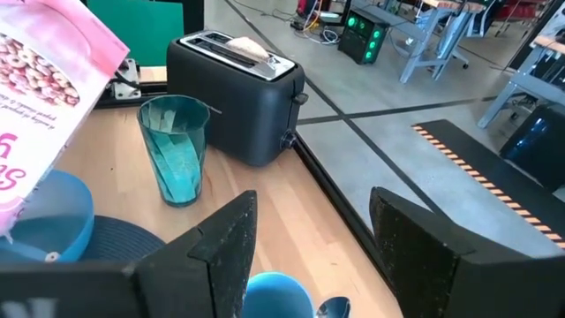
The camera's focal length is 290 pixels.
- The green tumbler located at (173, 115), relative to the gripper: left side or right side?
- left
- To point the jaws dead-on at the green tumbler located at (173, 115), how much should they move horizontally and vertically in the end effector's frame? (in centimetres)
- left 16.6 centimetres, down 3.3 centimetres
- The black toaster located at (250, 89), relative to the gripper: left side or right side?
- left
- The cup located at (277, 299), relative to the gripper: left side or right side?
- left
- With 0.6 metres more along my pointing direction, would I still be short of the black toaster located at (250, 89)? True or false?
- false
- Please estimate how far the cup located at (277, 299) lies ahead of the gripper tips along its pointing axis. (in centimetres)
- 13.4 centimetres
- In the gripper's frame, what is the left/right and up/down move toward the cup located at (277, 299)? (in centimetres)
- left 1.5 centimetres, down 19.1 centimetres
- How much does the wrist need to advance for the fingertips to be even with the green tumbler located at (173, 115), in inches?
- 12.2 inches
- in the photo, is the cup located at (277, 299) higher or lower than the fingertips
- lower
